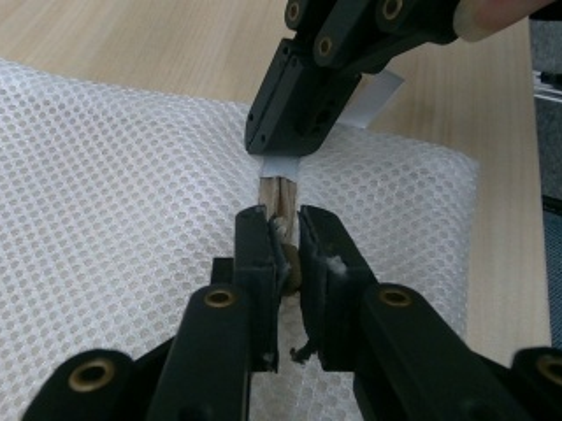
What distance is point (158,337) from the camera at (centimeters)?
About 11.2 centimeters
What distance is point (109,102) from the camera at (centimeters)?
About 14.8 centimeters
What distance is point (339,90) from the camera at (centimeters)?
About 11.6 centimeters
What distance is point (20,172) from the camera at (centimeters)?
About 13.1 centimeters
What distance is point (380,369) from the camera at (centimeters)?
About 6.5 centimeters
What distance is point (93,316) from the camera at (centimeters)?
About 11.3 centimeters
